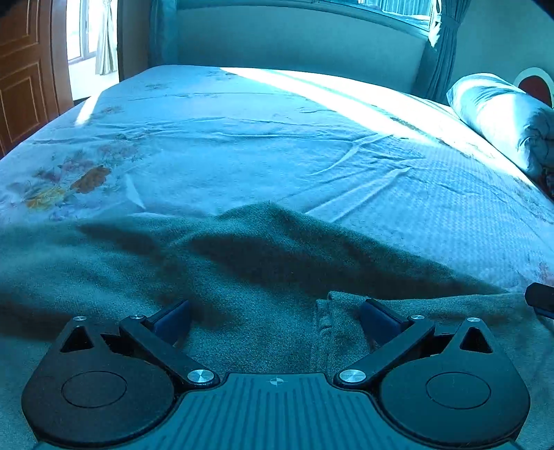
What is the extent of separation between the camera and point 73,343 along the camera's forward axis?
0.066 meters

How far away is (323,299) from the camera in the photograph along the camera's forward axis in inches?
5.70

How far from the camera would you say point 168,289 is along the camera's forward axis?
14.3cm

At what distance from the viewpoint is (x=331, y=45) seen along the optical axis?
117.3cm

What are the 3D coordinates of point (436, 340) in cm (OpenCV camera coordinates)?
(6.0, 3.8, 7.9)

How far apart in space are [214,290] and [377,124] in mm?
463

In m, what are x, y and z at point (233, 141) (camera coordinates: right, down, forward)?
(-0.058, -0.131, 0.324)

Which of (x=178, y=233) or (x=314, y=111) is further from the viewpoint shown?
(x=314, y=111)

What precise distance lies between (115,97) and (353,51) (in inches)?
52.45

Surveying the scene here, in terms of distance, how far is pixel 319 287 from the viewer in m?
0.155

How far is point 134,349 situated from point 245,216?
123 millimetres

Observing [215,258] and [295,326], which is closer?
[295,326]

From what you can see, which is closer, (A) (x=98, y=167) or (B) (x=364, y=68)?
(A) (x=98, y=167)

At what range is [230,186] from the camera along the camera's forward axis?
0.249 m

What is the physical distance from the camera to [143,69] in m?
1.180

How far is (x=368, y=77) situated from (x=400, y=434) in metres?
1.708

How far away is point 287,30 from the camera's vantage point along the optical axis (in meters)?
1.120

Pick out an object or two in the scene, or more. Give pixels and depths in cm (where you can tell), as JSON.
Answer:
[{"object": "pants", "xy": [242, 277], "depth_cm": 15.4}, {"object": "bed", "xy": [242, 145], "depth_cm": 31.7}, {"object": "pillow", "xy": [502, 114]}]
